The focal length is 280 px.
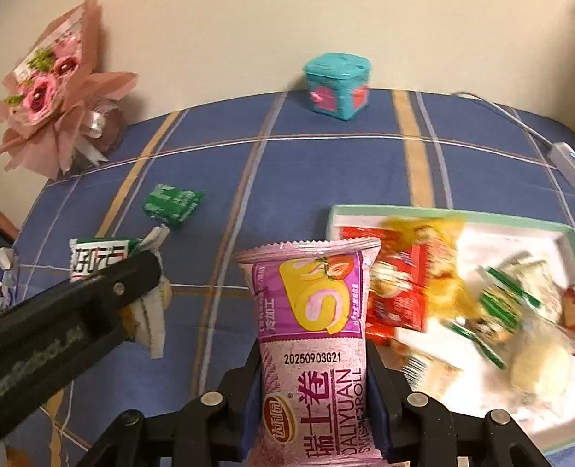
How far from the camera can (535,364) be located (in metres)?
0.139

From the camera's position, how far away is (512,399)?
0.154 meters

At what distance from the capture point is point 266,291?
10.5 centimetres

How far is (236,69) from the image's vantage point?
457 millimetres

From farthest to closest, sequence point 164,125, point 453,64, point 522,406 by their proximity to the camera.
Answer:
point 164,125, point 453,64, point 522,406

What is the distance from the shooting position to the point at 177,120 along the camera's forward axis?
0.504 m

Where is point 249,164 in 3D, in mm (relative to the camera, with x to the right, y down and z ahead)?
(-52, -93, 370)

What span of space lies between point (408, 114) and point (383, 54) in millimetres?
125

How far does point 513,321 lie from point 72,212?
0.664 meters

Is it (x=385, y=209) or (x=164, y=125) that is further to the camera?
(x=164, y=125)

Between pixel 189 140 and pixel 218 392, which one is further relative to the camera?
pixel 189 140

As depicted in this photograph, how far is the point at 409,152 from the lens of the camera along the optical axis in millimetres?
334

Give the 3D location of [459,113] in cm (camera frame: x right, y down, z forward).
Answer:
(27.6, -21.1, 37.8)

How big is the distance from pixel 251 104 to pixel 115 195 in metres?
0.280

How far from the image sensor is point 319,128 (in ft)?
1.285

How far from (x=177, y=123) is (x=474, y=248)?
528 mm

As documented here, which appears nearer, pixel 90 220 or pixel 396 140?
pixel 396 140

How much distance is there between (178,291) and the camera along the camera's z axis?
0.924 ft

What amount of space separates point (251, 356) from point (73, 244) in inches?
4.91

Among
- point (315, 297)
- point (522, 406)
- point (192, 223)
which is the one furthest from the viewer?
point (192, 223)

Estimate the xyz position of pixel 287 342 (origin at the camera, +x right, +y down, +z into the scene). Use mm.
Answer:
(0, 37, 92)

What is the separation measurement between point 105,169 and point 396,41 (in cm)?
57.6

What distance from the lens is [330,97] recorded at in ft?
1.234
